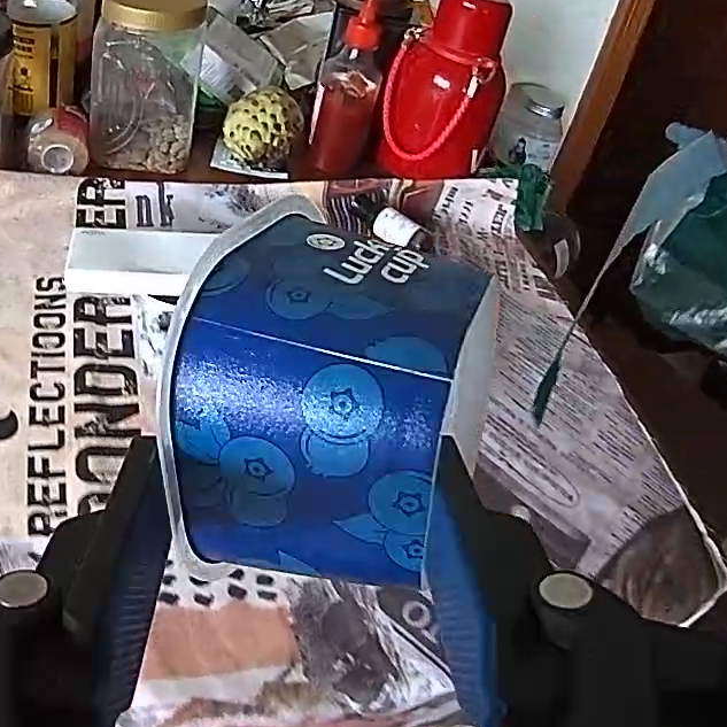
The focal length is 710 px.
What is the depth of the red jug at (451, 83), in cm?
63.7
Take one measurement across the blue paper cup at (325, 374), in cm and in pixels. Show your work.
Real span ≈ 6.0 cm
Opposite edges: (313, 574), (335, 231)
Span in pixels = √((335 − 313)² + (574 − 231)²) = 344 px
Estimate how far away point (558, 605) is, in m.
0.071
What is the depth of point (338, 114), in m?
0.639
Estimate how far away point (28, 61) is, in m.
0.580
